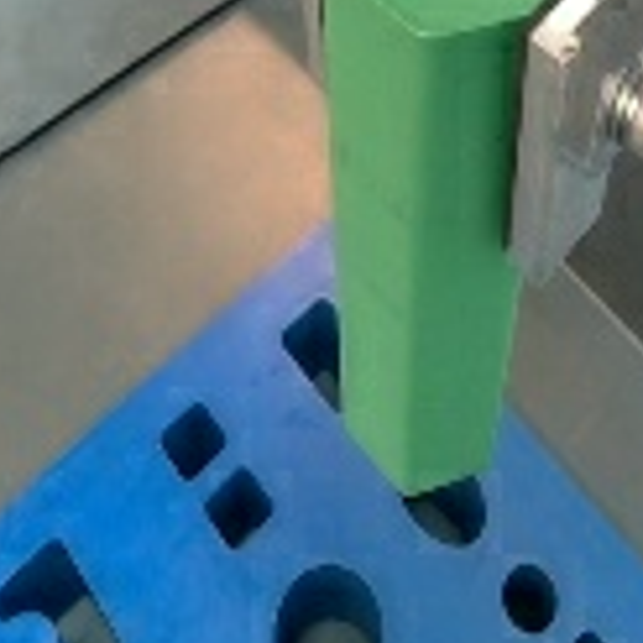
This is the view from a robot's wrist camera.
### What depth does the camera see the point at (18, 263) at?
roughly 47.1 cm

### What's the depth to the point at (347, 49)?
roughly 12.0 cm

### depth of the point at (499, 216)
roughly 13.0 cm

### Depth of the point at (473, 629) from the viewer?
roughly 32.3 cm

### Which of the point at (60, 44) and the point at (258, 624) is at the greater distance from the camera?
the point at (60, 44)

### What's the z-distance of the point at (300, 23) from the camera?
roughly 55.6 cm

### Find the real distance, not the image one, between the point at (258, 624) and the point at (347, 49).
roughly 24.2 cm

